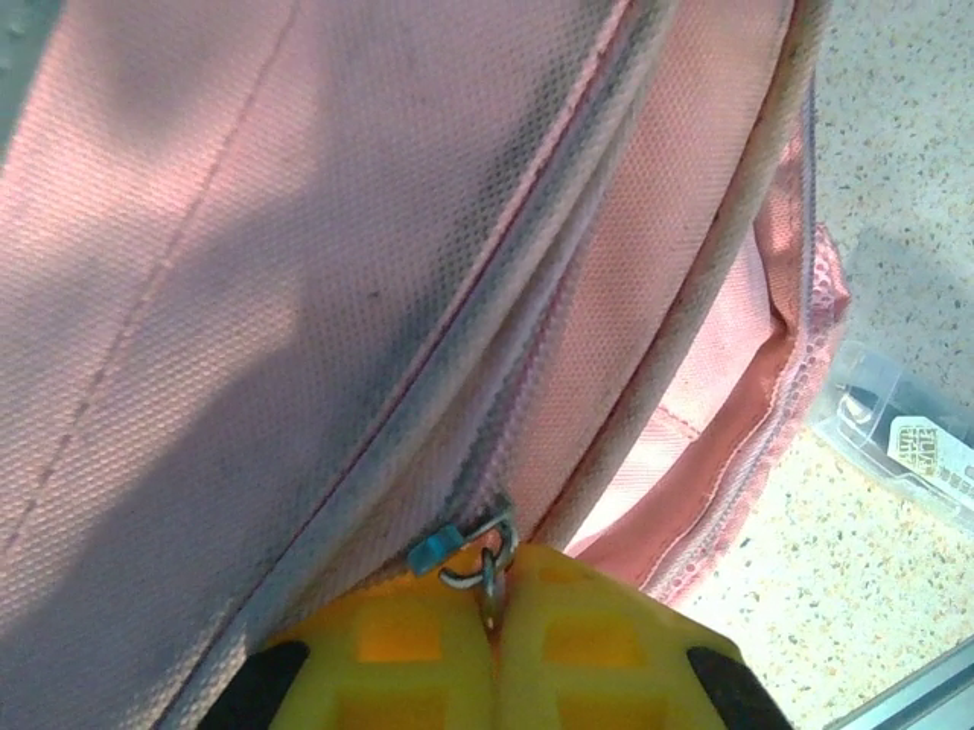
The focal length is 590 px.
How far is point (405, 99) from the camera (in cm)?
6.8
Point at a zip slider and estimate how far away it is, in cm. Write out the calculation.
Position in the image: (448, 540)
Edge pixels: (453, 588), (512, 510)
Apparent span = √((512 - 453)² + (588 - 510)²) = 98 px
Actual span ≈ 1.2 cm
Distance = focal length · actual span / apparent span = 590 · 1.2 / 98 = 7.2 cm
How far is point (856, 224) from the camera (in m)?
0.248
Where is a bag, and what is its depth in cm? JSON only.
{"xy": [359, 269], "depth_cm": 6.8}
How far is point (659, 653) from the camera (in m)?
0.061
